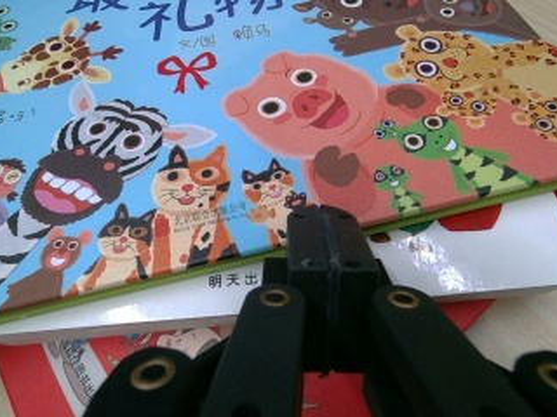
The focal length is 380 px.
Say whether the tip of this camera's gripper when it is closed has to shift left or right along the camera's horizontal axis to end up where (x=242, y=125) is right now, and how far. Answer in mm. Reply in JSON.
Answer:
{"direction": "left", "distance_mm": 20}

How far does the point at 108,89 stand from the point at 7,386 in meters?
0.101

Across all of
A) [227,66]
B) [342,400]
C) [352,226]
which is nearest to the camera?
[352,226]

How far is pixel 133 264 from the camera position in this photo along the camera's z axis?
0.095 metres

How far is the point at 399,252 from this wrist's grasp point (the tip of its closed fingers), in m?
0.026

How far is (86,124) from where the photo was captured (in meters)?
0.121

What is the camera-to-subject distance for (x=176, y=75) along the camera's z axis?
0.430 feet

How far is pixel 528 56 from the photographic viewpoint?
0.123 metres

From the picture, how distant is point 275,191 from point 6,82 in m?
0.115

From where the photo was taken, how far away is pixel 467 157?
103 millimetres

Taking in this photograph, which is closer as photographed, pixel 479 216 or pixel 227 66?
pixel 479 216

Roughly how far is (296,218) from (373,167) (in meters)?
0.031

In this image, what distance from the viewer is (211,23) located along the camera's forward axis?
148 mm

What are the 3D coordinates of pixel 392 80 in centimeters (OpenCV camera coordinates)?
(3.7, -4.1, 12.1)

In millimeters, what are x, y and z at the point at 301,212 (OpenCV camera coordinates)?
(5, 1, 88)

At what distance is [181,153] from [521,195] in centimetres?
9.9

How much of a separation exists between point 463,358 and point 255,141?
0.079 metres

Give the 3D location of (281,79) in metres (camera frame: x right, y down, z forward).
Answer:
(0.001, -0.043, 0.125)

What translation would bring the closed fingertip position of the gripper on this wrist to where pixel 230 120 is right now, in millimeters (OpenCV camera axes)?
(-24, -36, 4)

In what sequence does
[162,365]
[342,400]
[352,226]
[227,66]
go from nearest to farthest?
[162,365] < [352,226] < [342,400] < [227,66]

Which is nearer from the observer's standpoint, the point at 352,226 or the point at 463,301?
the point at 352,226

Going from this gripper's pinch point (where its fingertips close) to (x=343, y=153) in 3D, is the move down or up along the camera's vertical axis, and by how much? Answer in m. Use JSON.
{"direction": "up", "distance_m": 0.024}

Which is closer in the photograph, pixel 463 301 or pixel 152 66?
pixel 463 301

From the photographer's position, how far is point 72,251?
0.097m

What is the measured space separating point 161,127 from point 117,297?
5.2 centimetres

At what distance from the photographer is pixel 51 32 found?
0.157m

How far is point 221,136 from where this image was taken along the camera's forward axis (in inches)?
4.43
